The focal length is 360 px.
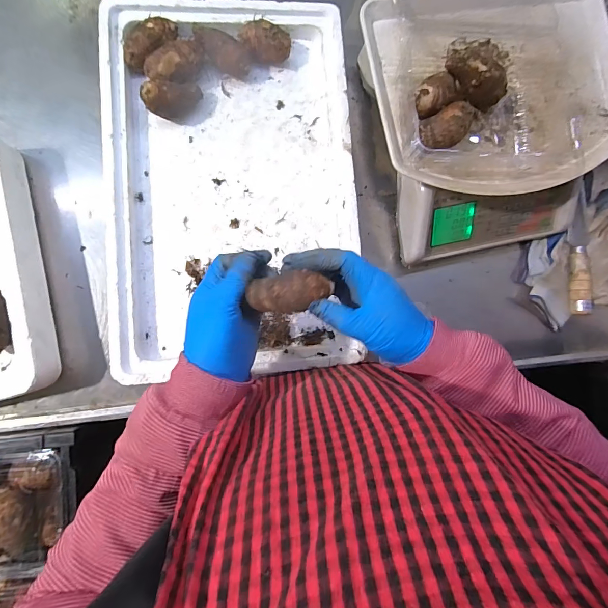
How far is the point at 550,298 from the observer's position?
49.8 centimetres

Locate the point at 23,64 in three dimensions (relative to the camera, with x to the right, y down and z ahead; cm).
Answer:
(-36.3, -31.1, 44.9)

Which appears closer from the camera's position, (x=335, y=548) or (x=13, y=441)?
(x=335, y=548)

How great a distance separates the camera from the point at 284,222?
46.6 centimetres

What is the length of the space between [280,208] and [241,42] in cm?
21.4

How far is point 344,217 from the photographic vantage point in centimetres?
44.9

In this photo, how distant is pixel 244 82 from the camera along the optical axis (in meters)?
0.464

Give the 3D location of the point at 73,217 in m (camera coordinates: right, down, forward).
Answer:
(-0.292, -0.111, 0.449)

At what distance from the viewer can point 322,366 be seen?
43.0cm

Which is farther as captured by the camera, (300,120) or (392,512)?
(300,120)

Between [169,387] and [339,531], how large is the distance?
18.5 centimetres

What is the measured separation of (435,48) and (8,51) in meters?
0.538

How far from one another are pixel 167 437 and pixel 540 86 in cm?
54.0

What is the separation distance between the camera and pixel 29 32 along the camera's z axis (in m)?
0.451

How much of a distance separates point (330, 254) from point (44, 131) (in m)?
0.426

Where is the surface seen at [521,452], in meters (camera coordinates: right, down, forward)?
(0.131, 0.088, 0.219)

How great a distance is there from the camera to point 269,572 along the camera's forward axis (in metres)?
0.167

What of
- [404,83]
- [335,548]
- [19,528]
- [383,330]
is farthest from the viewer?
[19,528]

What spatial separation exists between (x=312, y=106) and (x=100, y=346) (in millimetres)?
419

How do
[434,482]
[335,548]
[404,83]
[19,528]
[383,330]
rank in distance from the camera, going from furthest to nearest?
[19,528], [404,83], [383,330], [434,482], [335,548]

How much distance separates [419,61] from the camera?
0.382m

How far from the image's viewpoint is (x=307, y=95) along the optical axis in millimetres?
474
